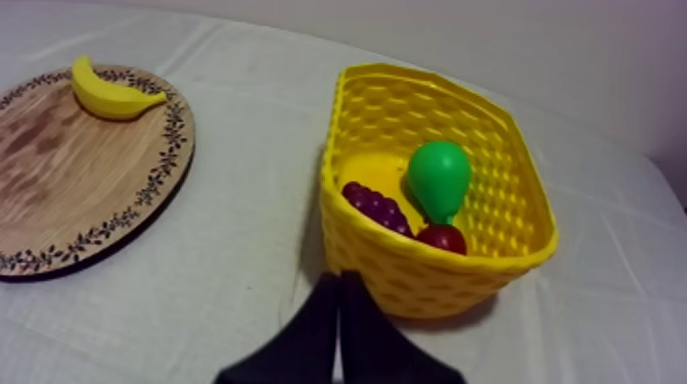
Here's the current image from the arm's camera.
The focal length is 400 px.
What's the distance to pixel <391, 352> from the camera position, in meters?
=> 0.077 m
the depth at pixel <222, 197>, in meters?
=> 0.339 m
What's the distance from my viewpoint to pixel <163, 252>, in meters?
=> 0.285 m
Using depth, how far is pixel <647, 330> from pixel <23, 111>, in meters?
=> 0.771 m
Distance from camera: which is greater, pixel <351, 55> or pixel <225, 240>?
=> Pixel <351, 55>
How much distance separates the camera from pixel <23, 111>, in meters?
=> 0.336 m
What distance separates pixel <647, 330> from the camera, in meters?
=> 0.353 m
